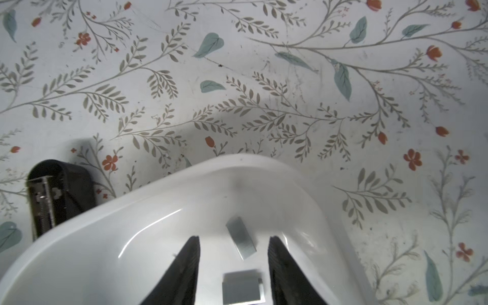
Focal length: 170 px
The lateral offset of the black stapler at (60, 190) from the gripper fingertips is 12 cm to the left.
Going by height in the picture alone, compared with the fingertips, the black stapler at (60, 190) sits higher.
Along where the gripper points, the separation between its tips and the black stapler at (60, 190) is 3 cm.
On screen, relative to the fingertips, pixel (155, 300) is lower.
